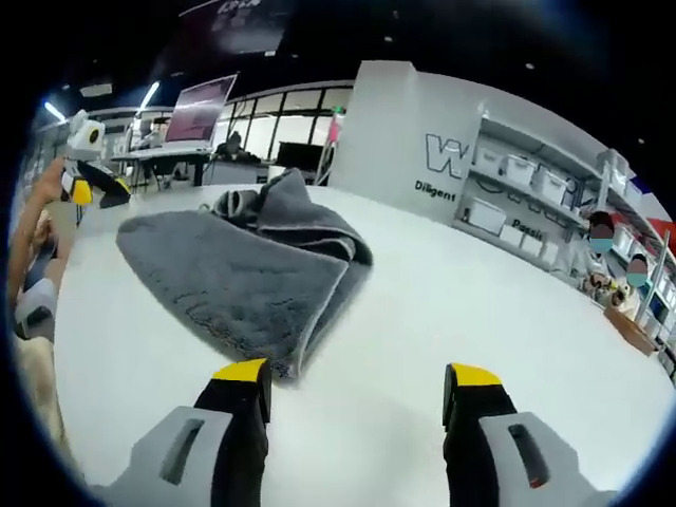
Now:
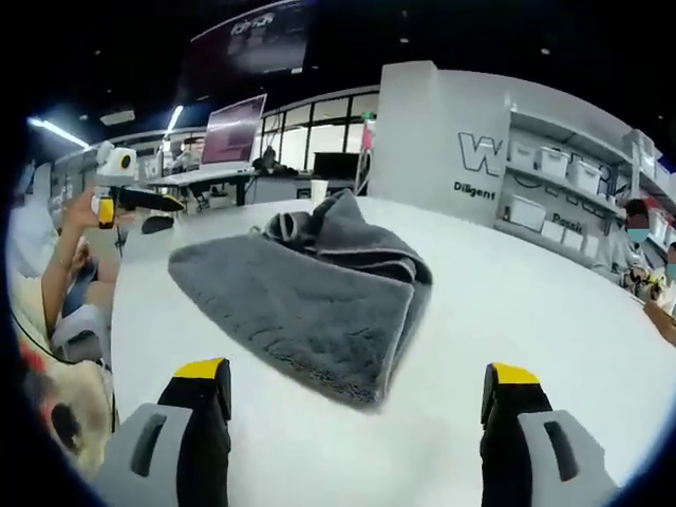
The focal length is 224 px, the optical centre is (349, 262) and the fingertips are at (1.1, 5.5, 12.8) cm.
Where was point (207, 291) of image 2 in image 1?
[147, 260]
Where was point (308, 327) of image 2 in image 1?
[235, 298]
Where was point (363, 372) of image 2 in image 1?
[280, 343]
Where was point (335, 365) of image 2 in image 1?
[252, 334]
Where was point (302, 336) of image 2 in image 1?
[226, 303]
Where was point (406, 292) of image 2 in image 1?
[339, 268]
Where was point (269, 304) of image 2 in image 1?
[201, 273]
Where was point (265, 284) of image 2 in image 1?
[202, 255]
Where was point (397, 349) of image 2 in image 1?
[320, 323]
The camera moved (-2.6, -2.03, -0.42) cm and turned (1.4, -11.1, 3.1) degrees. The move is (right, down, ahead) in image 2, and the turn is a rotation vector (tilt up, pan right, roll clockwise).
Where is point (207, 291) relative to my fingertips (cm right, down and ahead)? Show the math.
In image 1: (147, 260)
Lens distortion: too large to triangulate
Estimated depth ≈ 21.9 cm
Right of the camera ≈ -16.3 cm
Down from the camera ≈ 3.4 cm
From the fingertips = (right, down, depth) − fingertips = (-16.3, 3.4, 21.9) − (1.1, 5.5, 12.8) = (-17.4, -2.1, 9.1) cm
Is that point where the fingertips would close? no
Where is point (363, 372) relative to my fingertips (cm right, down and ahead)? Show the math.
In image 1: (280, 343)
Lens distortion: too large to triangulate
Estimated depth ≈ 14.4 cm
Right of the camera ≈ 1.0 cm
Down from the camera ≈ 7.7 cm
From the fingertips = (right, down, depth) − fingertips = (1.0, 7.7, 14.4) − (1.1, 5.5, 12.8) = (-0.1, 2.2, 1.6) cm
Is that point where the fingertips would close? no
